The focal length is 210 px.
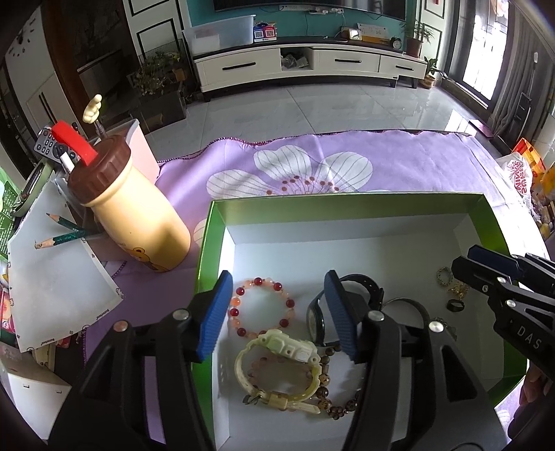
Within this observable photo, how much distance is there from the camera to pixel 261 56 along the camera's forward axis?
1.164 m

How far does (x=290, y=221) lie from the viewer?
184 mm

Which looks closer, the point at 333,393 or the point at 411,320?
the point at 333,393

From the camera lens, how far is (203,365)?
0.110 m

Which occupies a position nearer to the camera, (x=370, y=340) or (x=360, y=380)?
(x=370, y=340)

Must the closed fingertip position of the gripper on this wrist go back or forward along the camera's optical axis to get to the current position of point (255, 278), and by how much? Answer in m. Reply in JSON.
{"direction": "forward", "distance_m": 0.061}

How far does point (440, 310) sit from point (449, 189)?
0.626 ft

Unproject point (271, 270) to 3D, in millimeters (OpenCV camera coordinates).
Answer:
(-5, 48, 200)

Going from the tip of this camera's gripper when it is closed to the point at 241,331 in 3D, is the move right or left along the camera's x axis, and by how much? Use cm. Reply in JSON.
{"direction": "left", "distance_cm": 3.1}

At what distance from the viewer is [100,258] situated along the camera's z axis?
0.643ft

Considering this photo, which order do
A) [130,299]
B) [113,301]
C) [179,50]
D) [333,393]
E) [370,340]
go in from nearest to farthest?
[370,340], [333,393], [113,301], [130,299], [179,50]

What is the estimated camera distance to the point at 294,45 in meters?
1.139

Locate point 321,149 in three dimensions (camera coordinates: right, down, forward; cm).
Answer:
(6.5, -10.4, 29.8)

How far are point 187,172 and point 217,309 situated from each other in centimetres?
24.0

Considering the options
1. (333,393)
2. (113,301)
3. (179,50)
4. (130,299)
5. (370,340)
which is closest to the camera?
(370,340)

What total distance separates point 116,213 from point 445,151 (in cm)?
49.0

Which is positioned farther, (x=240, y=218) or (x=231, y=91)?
(x=231, y=91)

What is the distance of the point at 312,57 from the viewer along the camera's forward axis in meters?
1.226

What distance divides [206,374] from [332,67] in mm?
1811

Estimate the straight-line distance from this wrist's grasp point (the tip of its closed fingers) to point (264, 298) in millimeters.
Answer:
66

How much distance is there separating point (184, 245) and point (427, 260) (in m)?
0.265

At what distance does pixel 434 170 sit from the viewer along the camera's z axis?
10.53 inches

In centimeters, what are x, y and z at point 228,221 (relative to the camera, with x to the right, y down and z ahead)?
(-4.2, 0.1, 18.1)

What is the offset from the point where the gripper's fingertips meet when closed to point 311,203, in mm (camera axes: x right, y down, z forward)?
(26, -47, 33)

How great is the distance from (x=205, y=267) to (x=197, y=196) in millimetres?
152

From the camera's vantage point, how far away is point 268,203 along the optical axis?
162 millimetres

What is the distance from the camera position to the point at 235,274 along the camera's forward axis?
0.199 meters
